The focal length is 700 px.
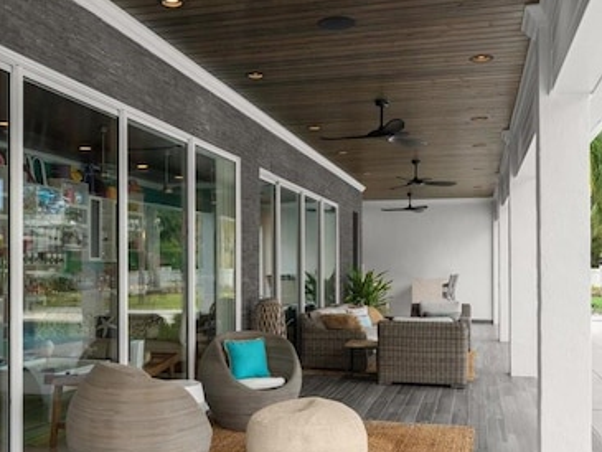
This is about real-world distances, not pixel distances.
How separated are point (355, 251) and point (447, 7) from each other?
9513 millimetres

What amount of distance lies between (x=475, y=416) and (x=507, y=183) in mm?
4542

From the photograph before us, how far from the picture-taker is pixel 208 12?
4550 mm

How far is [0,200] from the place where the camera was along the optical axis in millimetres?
3522

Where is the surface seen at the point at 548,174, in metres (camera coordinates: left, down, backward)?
(-1.61, -0.33, -4.68)

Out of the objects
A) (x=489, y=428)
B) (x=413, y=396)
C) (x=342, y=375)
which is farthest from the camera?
(x=342, y=375)

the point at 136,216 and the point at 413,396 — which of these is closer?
the point at 136,216

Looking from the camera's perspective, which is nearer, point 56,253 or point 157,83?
point 56,253

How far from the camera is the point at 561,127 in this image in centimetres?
467

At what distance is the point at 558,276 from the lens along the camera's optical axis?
15.1 ft

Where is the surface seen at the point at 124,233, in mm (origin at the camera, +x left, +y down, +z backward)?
(1216, 52, -4759)

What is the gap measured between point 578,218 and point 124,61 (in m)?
3.15

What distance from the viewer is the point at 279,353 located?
239 inches

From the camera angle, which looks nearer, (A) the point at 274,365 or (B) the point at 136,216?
(B) the point at 136,216

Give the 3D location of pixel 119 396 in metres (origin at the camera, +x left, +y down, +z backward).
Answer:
(0.94, 0.89, -3.55)

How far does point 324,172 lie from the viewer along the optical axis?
35.9 ft

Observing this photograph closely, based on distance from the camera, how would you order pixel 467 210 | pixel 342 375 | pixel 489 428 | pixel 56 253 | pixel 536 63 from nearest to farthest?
1. pixel 56 253
2. pixel 536 63
3. pixel 489 428
4. pixel 342 375
5. pixel 467 210

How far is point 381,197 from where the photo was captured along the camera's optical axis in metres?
16.6

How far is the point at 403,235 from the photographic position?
17458 mm

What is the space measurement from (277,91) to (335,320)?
10.8 ft

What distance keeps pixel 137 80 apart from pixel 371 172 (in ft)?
25.7

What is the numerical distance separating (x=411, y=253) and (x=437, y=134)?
8633 millimetres

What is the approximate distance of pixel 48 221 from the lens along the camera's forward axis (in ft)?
12.9
